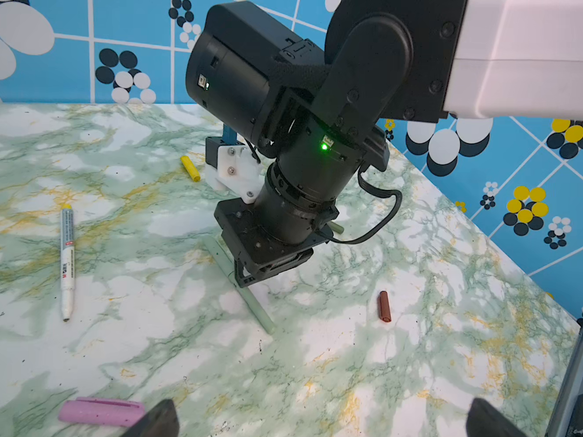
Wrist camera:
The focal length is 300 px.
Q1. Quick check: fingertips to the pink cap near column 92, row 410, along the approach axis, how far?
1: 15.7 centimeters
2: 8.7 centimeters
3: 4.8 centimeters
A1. 2: 8.7 centimeters

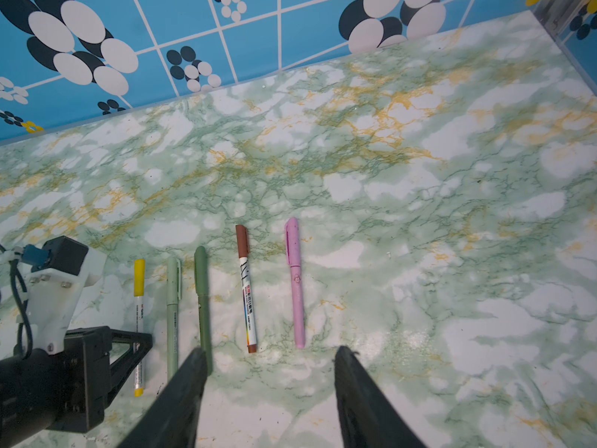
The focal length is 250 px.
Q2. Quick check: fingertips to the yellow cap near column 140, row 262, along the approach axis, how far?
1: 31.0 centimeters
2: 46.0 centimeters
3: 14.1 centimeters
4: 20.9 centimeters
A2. 4: 20.9 centimeters

